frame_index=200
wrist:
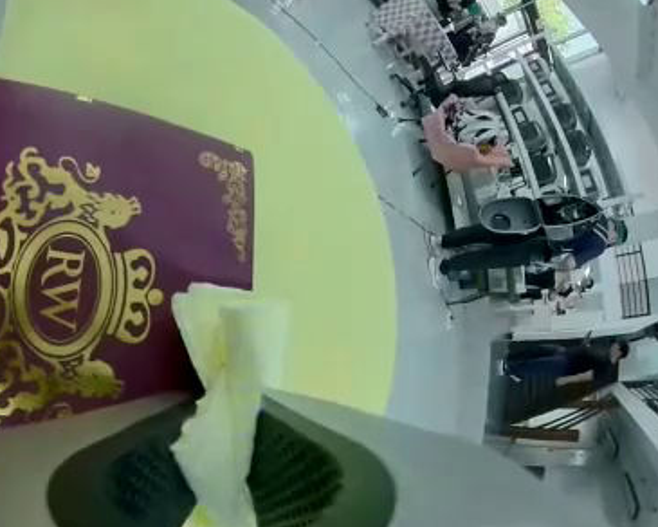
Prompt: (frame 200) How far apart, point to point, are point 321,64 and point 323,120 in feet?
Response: 6.5

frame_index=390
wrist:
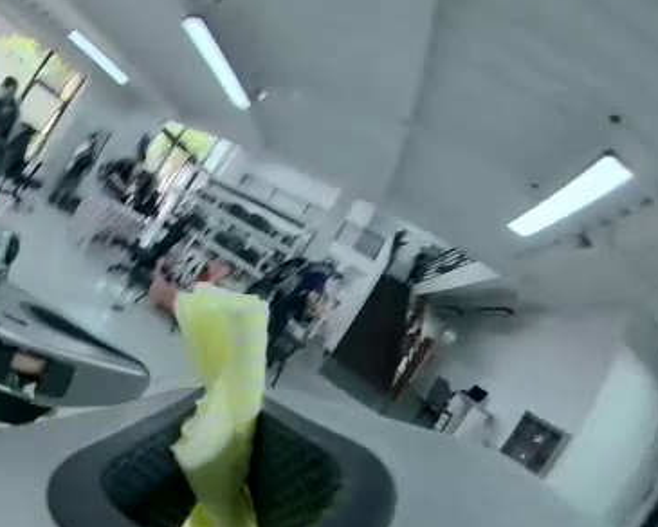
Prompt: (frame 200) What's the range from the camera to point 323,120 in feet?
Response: 0.9

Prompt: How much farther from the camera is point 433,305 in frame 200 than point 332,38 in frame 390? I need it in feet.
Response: 2.1

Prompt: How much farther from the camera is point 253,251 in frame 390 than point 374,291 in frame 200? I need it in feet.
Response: 9.9

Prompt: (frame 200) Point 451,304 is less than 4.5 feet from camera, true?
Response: Nope.

